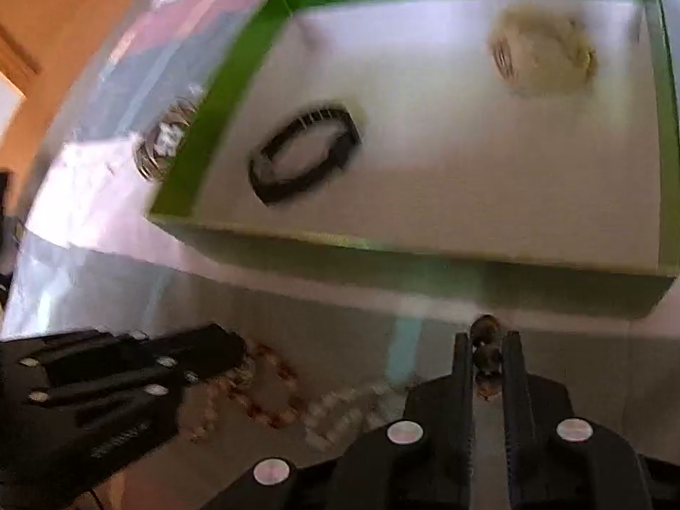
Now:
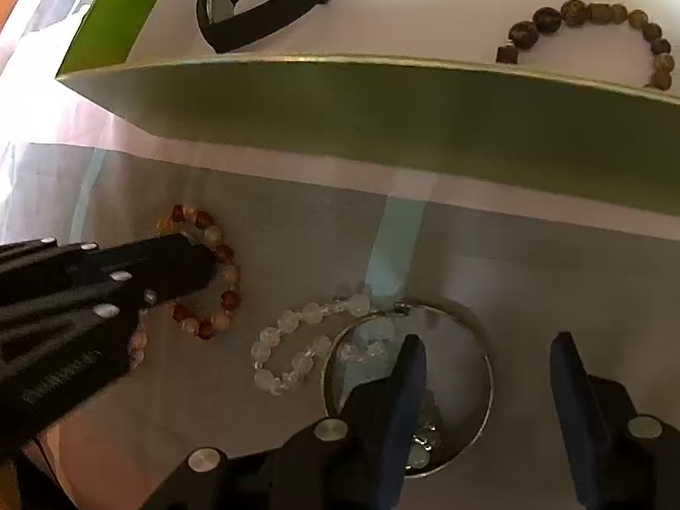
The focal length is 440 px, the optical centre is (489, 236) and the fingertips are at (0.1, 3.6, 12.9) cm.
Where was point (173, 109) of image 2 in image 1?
[237, 249]
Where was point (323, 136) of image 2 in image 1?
[349, 273]
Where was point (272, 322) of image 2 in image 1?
[318, 399]
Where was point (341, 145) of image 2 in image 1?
[361, 278]
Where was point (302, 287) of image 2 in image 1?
[338, 376]
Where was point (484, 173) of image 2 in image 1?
[463, 296]
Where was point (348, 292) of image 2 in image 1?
[372, 379]
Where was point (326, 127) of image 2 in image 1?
[352, 273]
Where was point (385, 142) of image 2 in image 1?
[393, 276]
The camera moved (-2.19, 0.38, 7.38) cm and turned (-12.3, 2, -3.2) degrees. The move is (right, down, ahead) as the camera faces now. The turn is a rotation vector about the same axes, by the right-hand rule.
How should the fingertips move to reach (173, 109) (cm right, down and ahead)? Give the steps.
Match in image 1: (237, 249)
Lens distortion: too large to triangulate
Depth by eye: about 13.0 cm
Right of the camera: about -12.0 cm
Down from the camera: about -4.8 cm
From the fingertips = (right, down, depth) - fingertips = (-12.0, -4.8, 13.0) - (0.1, 3.6, 12.9) = (-12.1, -8.4, 0.1) cm
Between the fingers? no
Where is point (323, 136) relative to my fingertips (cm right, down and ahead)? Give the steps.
Match in image 1: (349, 273)
Lens distortion: too large to triangulate
Depth by eye: about 13.7 cm
Right of the camera: about -5.5 cm
Down from the camera: about -3.3 cm
From the fingertips = (right, down, depth) - fingertips = (-5.5, -3.3, 13.7) - (0.1, 3.6, 12.9) = (-5.6, -6.9, 0.8) cm
Between the fingers? no
